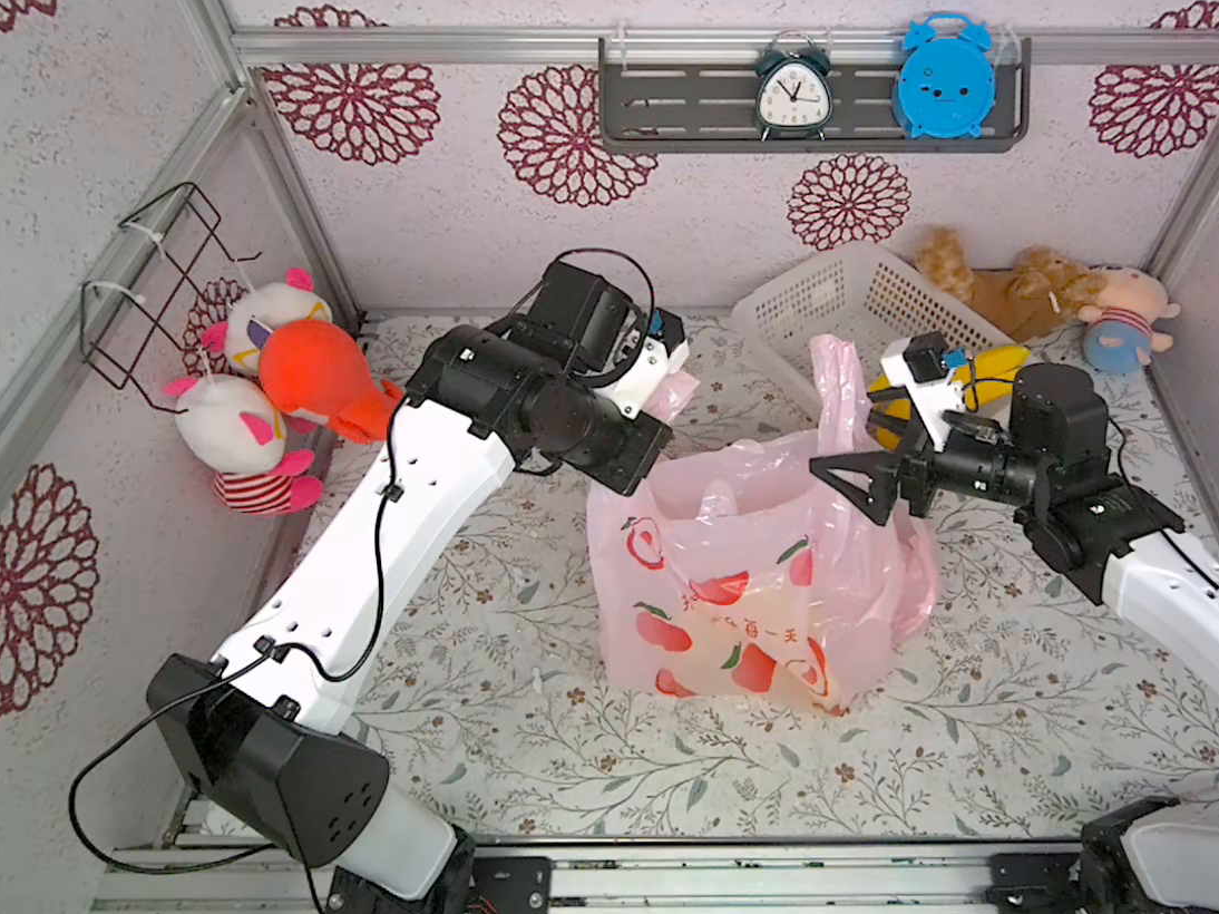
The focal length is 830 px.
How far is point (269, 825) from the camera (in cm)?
43.1
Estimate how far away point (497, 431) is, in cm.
48.3
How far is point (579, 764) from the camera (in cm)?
83.7
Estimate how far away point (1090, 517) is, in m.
0.593
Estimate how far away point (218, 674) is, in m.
0.417
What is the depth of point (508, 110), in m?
1.027
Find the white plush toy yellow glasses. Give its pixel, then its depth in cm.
(266, 307), 97.2 cm
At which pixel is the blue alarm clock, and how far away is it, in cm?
(946, 77), 91.5 cm
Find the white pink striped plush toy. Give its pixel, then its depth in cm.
(227, 424), 83.9 cm
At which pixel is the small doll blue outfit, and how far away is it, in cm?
(1119, 337), 112.3 cm
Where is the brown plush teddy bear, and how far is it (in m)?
(1045, 289), 1.093 m
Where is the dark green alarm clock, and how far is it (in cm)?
(793, 96), 91.8 cm
